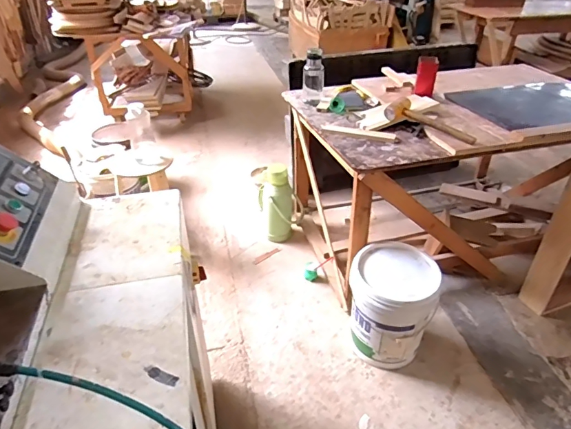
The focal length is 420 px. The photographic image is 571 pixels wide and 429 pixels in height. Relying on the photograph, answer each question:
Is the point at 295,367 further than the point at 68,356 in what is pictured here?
Yes

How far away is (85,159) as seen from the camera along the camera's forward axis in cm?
204.7

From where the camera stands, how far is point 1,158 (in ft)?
3.013

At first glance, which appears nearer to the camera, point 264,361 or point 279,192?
point 264,361

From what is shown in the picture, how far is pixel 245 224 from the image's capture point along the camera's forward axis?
89.16 inches

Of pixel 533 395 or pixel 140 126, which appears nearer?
pixel 533 395

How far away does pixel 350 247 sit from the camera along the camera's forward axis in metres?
1.656

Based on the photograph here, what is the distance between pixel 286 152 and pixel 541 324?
1.685 m

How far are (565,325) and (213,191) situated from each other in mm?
1902

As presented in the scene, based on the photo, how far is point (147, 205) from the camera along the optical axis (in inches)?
41.28

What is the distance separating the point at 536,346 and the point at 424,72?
3.882 feet

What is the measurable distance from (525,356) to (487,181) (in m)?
1.138

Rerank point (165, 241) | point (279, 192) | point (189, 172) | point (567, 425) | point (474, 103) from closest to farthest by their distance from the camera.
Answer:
1. point (165, 241)
2. point (567, 425)
3. point (474, 103)
4. point (279, 192)
5. point (189, 172)

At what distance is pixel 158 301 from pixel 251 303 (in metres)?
1.054

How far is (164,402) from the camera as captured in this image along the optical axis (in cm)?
62.0

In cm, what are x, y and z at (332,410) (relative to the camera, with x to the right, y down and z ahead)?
(15.9, 66.3, 143.6)

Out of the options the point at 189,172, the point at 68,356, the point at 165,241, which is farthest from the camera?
the point at 189,172

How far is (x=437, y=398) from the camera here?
4.860 feet

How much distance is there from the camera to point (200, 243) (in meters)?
2.125

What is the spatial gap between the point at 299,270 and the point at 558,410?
3.577 ft

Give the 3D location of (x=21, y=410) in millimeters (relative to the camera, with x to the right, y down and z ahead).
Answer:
(-379, 281, 608)

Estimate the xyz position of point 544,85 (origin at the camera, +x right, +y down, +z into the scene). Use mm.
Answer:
(1306, -651, 2135)

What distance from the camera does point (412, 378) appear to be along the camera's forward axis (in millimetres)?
1535
